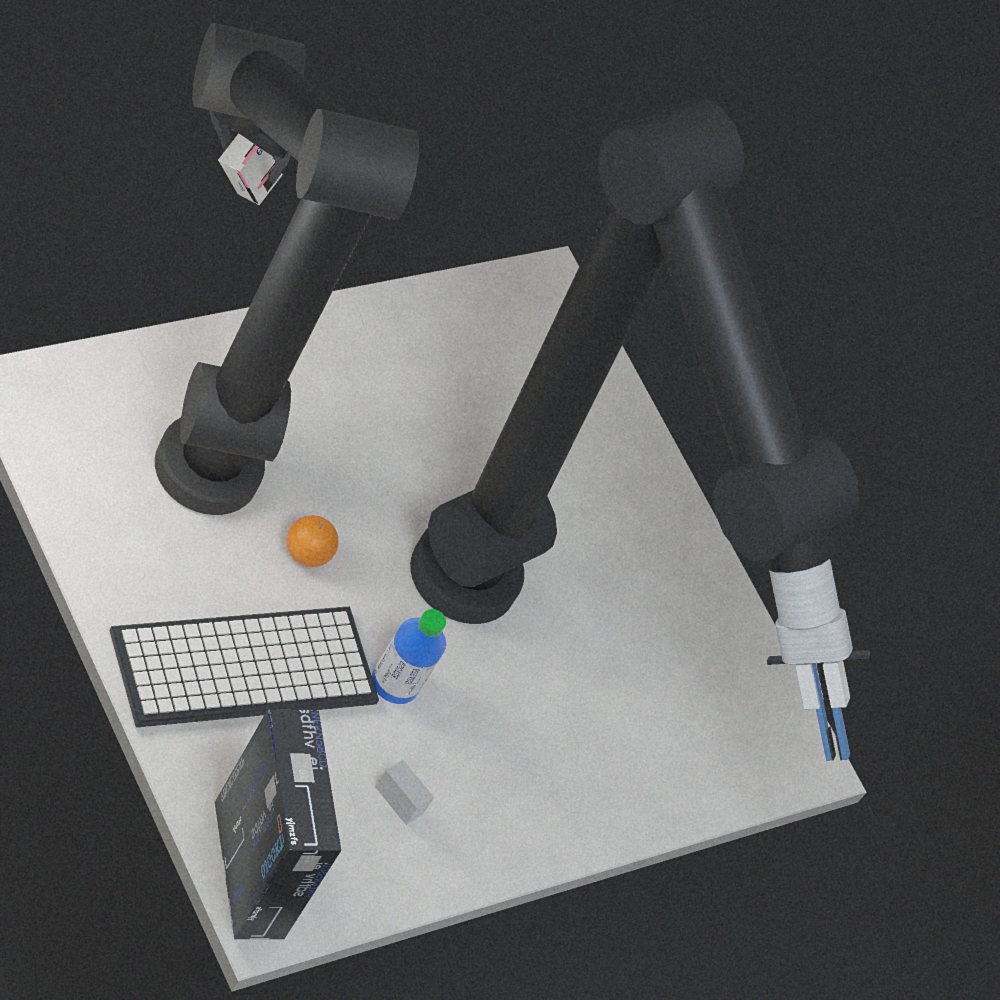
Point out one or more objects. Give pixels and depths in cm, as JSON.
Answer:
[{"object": "box", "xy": [248, 169], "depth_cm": 435.3}]

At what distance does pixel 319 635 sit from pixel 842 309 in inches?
80.40

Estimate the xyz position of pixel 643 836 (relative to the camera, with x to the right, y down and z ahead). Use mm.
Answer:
(170, 399, 4189)

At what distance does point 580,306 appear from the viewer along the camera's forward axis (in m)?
3.877

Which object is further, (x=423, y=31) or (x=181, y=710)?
(x=423, y=31)

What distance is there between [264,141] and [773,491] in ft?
2.899

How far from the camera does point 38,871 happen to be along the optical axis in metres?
4.870

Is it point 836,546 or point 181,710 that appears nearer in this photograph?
point 181,710

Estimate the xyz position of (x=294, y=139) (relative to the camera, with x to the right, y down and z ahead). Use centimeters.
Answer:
(-22.5, -39.4, 386.2)

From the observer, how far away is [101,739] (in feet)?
16.475

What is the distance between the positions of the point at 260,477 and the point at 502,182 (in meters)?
1.736

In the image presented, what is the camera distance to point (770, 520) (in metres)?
3.699

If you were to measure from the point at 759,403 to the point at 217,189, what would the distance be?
2.118 meters

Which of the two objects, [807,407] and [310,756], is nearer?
[310,756]

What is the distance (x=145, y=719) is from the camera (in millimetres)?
4026

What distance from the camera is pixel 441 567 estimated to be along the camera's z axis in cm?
423.4

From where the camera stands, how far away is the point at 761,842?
531.6 centimetres

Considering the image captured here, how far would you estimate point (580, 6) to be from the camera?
20.262 ft
